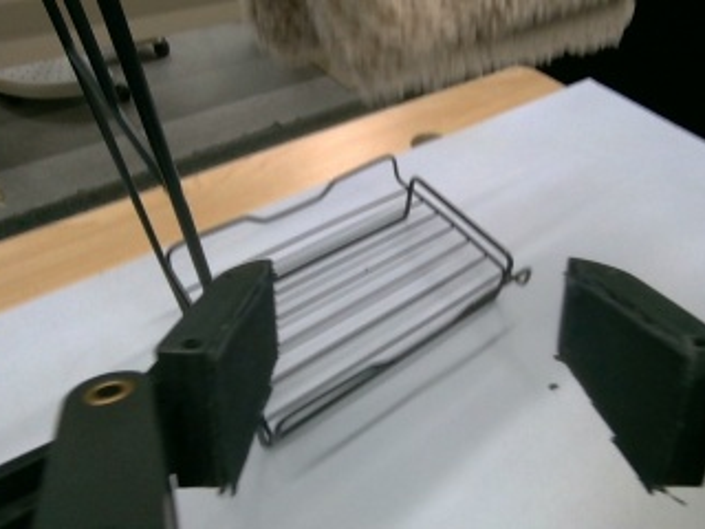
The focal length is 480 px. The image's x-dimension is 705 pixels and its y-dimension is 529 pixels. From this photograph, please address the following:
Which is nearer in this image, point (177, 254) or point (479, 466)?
point (479, 466)

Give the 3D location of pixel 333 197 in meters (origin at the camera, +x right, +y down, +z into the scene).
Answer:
(-0.016, -0.060, 0.432)

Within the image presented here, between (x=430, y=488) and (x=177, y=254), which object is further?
(x=177, y=254)

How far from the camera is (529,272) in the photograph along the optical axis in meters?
0.375

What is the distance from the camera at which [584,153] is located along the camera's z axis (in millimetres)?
494

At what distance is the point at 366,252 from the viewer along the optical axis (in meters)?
0.387

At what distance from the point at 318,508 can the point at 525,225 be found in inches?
11.23

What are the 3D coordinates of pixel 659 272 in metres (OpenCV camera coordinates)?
(0.253, 0.006, 0.383)

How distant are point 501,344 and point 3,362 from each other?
0.326 m

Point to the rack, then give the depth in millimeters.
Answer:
(384, 276), 369 millimeters

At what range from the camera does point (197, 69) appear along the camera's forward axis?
5.845 ft

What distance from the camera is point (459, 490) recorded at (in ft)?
0.870

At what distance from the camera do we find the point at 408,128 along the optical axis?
53.8 centimetres

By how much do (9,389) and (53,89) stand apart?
1517 millimetres

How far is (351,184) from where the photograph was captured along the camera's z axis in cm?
44.5

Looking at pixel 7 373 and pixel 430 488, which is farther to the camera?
pixel 7 373

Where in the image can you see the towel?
[428, 38]

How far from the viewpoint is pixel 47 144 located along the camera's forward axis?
1448 mm

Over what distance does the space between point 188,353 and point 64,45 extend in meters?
0.183
